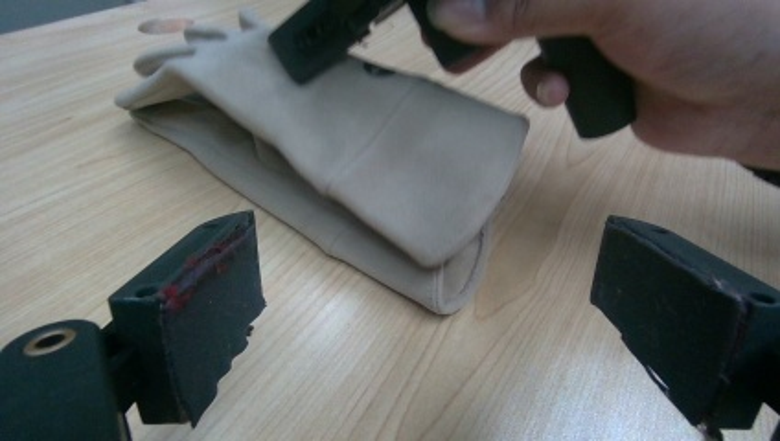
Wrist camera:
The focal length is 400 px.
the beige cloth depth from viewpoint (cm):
17.0
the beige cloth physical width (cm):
8.2
